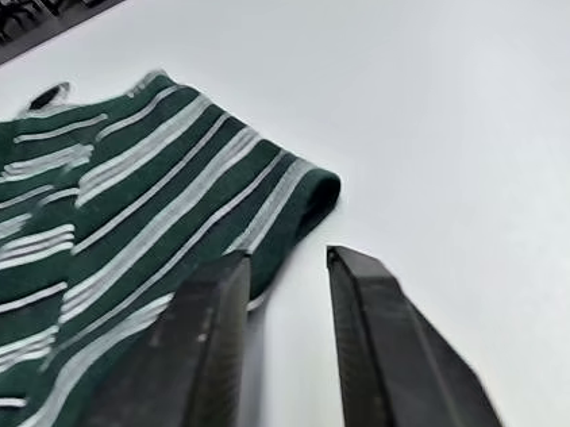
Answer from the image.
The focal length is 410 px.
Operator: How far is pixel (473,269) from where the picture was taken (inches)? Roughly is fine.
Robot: 4
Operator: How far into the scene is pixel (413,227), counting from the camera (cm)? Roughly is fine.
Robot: 12
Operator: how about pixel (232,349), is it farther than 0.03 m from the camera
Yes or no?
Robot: Yes
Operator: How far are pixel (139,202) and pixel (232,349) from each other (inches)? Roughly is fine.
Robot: 4
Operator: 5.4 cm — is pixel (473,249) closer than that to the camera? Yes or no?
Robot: No
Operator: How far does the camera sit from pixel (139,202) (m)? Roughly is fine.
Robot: 0.17
